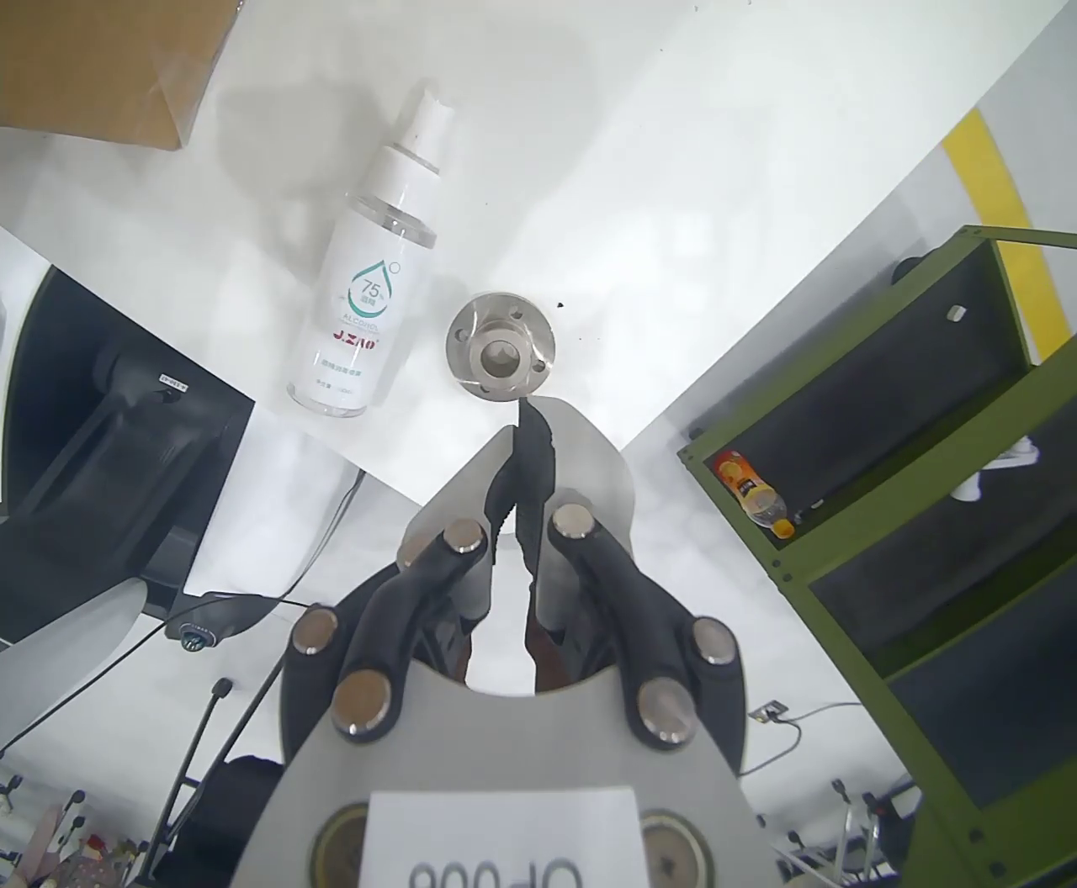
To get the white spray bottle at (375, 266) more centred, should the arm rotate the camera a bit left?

yes

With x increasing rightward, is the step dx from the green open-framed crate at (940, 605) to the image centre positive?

no

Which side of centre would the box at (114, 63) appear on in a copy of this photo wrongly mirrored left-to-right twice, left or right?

left

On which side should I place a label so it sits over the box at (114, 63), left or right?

left

